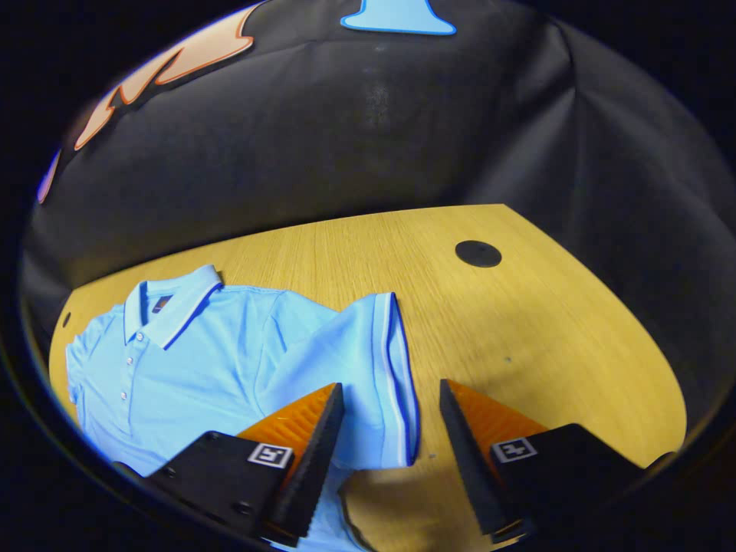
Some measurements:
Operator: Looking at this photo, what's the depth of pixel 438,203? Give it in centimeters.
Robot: 37.9 centimeters.
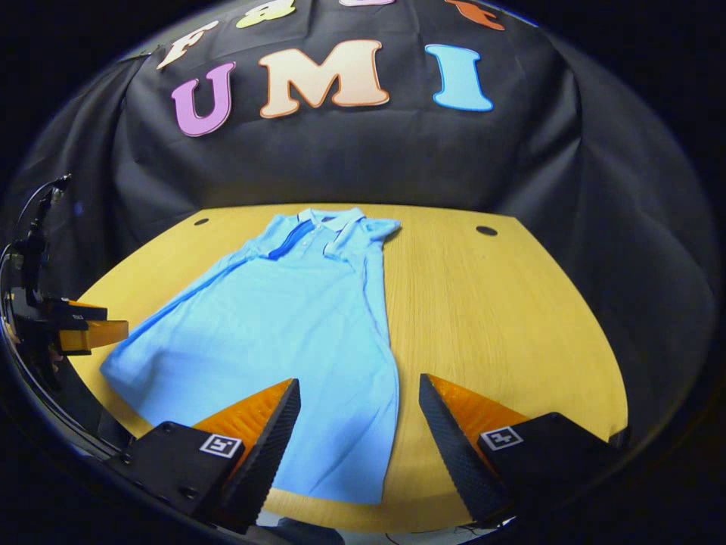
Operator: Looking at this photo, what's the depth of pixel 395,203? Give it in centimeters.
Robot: 67.1 centimeters.
